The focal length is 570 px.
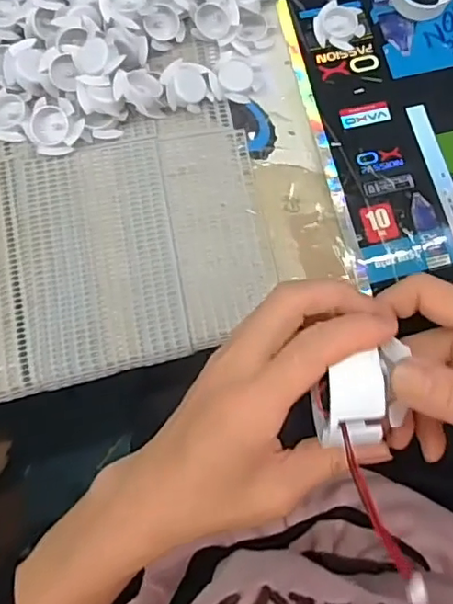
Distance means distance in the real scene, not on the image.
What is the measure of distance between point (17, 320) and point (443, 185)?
31.1cm

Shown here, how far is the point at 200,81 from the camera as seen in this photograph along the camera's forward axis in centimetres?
41.1

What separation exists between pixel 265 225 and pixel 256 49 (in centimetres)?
14.1

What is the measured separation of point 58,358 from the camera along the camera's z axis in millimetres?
405

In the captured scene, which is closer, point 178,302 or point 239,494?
point 239,494

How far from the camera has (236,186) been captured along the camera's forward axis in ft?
1.357

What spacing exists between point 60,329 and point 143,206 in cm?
9.8

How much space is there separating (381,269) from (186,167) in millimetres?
159

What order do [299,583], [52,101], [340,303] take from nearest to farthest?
1. [340,303]
2. [299,583]
3. [52,101]

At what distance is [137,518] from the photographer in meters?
0.285

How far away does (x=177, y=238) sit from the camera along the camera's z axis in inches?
16.24

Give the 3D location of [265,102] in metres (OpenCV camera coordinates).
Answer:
(0.029, -0.155, 0.421)

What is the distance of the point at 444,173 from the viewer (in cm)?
40.2

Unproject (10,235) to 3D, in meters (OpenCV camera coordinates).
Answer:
(-0.151, -0.051, 0.420)

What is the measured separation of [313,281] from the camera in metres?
0.267

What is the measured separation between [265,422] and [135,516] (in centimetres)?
7.6

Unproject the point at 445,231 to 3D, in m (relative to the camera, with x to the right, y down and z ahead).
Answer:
(0.157, -0.051, 0.396)

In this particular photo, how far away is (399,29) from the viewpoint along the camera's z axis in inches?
16.52

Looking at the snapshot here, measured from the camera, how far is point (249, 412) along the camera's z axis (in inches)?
9.98

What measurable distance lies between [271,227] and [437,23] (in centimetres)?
22.1

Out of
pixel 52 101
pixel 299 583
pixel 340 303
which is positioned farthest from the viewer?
pixel 52 101
